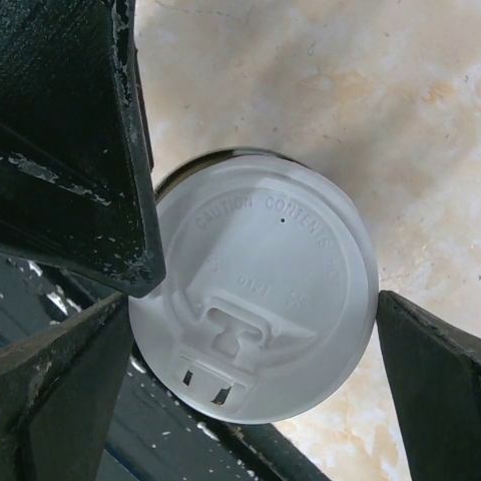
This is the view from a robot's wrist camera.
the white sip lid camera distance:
5 inches
